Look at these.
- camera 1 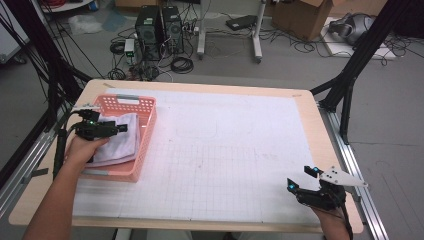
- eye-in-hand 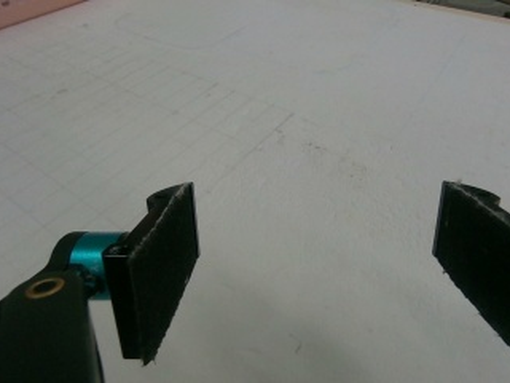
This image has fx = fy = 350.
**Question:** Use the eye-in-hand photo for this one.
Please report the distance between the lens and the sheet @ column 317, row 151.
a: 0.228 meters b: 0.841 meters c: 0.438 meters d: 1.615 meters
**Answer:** a

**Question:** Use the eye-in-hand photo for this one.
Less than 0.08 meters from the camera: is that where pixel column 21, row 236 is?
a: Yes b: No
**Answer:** b

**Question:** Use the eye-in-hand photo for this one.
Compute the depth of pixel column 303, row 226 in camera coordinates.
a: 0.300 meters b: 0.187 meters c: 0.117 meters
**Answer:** b

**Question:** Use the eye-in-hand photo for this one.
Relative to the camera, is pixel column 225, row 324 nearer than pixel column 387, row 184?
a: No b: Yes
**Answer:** b

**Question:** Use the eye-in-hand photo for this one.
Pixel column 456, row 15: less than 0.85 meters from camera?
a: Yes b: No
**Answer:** a

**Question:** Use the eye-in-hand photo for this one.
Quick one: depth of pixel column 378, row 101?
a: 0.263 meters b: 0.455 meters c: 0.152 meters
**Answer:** a

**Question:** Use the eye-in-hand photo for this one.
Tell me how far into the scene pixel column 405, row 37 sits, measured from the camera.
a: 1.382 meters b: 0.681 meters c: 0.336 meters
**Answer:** c

